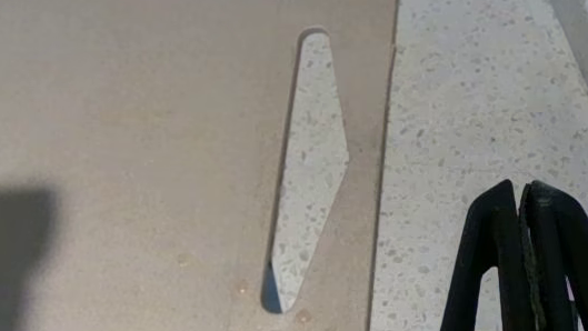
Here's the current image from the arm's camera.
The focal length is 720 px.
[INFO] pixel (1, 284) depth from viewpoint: 15.5 inches
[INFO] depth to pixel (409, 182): 14.4 inches
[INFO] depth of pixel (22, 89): 17.6 inches
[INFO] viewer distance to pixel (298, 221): 14.6 inches
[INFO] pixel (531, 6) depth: 15.4 inches
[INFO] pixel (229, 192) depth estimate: 15.2 inches
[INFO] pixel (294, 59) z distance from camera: 16.3 inches
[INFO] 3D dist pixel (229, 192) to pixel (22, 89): 5.5 inches
